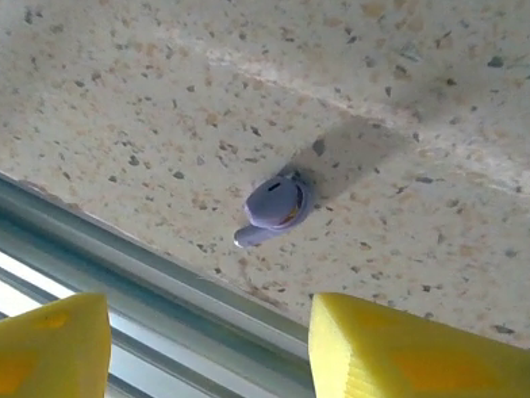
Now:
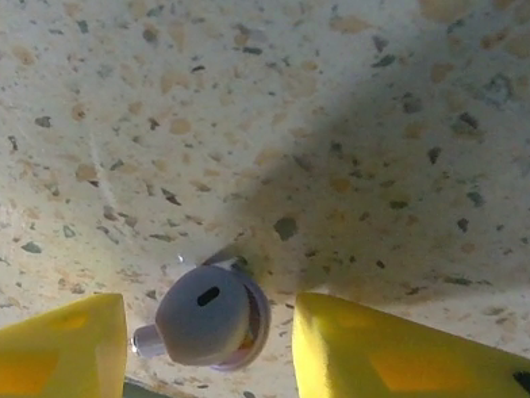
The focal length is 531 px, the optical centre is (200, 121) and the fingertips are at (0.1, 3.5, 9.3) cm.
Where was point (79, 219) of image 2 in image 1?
[206, 151]
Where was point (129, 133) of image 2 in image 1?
[233, 91]
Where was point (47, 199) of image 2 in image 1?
[189, 138]
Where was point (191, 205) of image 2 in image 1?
[266, 135]
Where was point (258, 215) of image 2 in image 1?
[303, 139]
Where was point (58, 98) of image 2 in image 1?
[198, 74]
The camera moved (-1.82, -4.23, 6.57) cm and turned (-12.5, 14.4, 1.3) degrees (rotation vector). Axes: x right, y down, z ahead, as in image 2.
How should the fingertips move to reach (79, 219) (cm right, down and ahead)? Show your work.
Match in image 1: (206, 151)
Lens distortion: small
Without the rotation = (206, 151) rotated by (12.5, -14.4, -1.3) degrees = (68, 34)
Parallax in y = 34 - 219 = -185 px
Pixels from centre = 34 - 121 = -87 px
Depth = (focal length · move down - pixels from centre · move ahead) / parallax = (531 · (-4.23) - (-87) · 6.57) / (-185) = (-2246.13 - (-571.59)) / (-185) = -1674.54 / (-185) = 9.1 cm
Right of the camera = (x - centre x) · depth / focal length = (79 - 200) · 9.1 / 531 = -2.1 cm
Down from the camera = (y - centre y) · depth / focal length = (219 - 121) · 9.1 / 531 = 1.7 cm
Offset = (right, down, depth) - fingertips = (-2.1, 1.7, 9.1) - (0.1, 3.5, 9.3) = (-2.2, -1.8, -0.2) cm
Would the fingertips close on that exact spot? maybe
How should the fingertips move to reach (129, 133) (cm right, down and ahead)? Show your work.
Match in image 1: (233, 91)
Lens distortion: small
Without the rotation = (233, 91) rotated by (12.5, -14.4, -1.3) degrees = (94, -30)
Parallax in y = -30 - 133 = -163 px
Pixels from centre = -30 - 121 = -151 px
Depth = (focal length · move down - pixels from centre · move ahead) / parallax = (531 · (-4.23) - (-151) · 6.57) / (-163) = (-2246.13 - (-992.07)) / (-163) = -1254.06 / (-163) = 7.7 cm
Right of the camera = (x - centre x) · depth / focal length = (129 - 200) · 7.7 / 531 = -1.0 cm
Down from the camera = (y - centre y) · depth / focal length = (133 - 121) · 7.7 / 531 = 0.2 cm
Offset = (right, down, depth) - fingertips = (-1.0, 0.2, 7.7) - (0.1, 3.5, 9.3) = (-1.1, -3.3, -1.6) cm
Would the fingertips close on that exact spot? no
